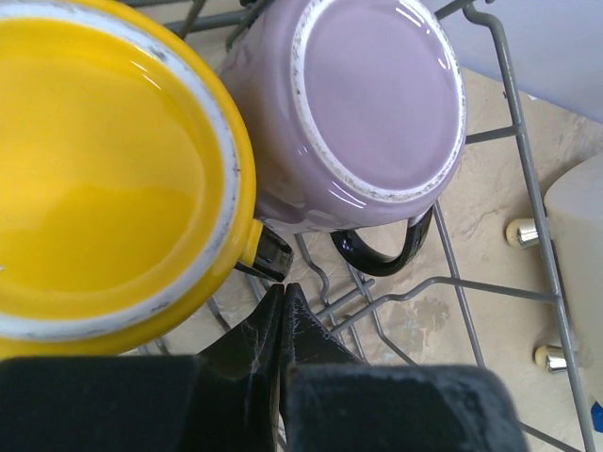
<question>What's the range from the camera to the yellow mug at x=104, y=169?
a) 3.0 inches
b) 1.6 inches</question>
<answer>a</answer>
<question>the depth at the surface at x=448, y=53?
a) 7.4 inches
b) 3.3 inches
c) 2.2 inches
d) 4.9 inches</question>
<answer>d</answer>
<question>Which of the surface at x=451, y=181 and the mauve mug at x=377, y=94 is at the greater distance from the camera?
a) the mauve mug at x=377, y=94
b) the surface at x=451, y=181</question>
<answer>b</answer>
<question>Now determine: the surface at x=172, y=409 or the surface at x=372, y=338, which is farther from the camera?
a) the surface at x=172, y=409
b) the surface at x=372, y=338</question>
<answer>b</answer>
